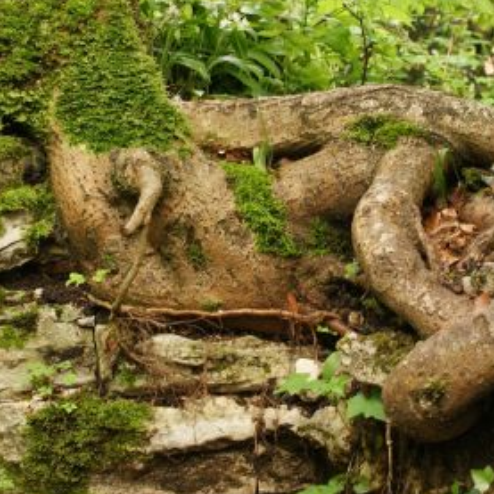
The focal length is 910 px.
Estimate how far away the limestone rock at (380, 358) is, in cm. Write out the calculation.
Edge pixels: (335, 345), (414, 344)
Real size: about 35.1 cm
Apparent size = sqrt((414 - 335)^2 + (345 - 344)^2) = 79 px
Depth = focal length * real size / apparent size = 910 * 35.1 / 79 = 404.3 cm
